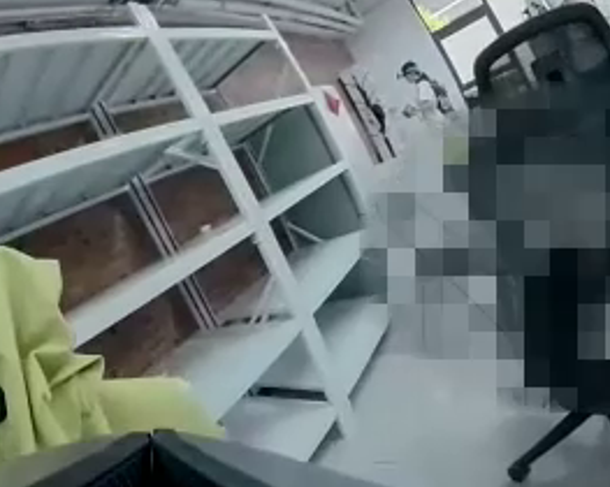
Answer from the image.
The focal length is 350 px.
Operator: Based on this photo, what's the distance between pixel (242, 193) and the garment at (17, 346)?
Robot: roughly 113.2 cm
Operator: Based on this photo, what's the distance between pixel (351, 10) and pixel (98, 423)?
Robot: roughly 592.0 cm
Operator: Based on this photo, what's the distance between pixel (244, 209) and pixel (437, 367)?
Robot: roughly 116.0 cm
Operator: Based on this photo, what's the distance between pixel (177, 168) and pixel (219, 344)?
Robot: roughly 96.7 cm
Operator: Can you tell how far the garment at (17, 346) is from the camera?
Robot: roughly 15.7 cm
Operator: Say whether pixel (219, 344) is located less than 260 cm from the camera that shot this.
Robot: yes
